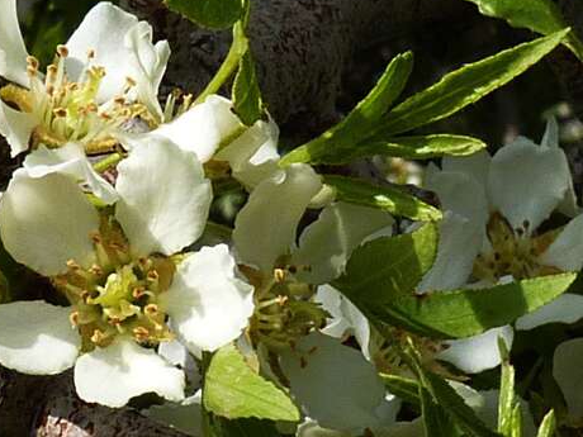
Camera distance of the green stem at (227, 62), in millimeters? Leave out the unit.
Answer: 249
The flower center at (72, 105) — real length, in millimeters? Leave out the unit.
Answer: 18
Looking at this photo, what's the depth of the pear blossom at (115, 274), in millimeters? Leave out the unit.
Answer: 259
